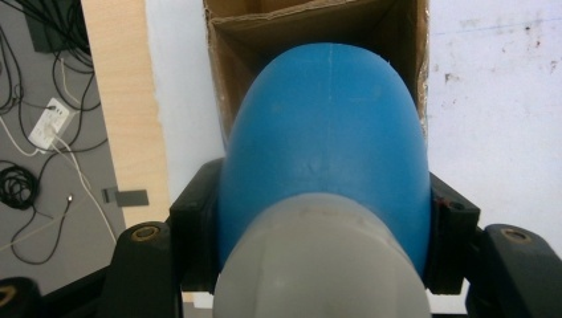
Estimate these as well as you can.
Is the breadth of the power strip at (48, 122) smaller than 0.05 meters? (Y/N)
N
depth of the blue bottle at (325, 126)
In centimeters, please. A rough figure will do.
Roughly 7 centimeters from the viewpoint.
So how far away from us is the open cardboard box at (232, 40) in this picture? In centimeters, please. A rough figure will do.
Estimated at 16 centimeters.
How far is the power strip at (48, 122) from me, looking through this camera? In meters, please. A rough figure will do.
The camera is 1.10 meters from the power strip at (48, 122).
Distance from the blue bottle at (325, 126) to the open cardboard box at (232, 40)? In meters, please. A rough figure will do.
It's about 0.11 meters.
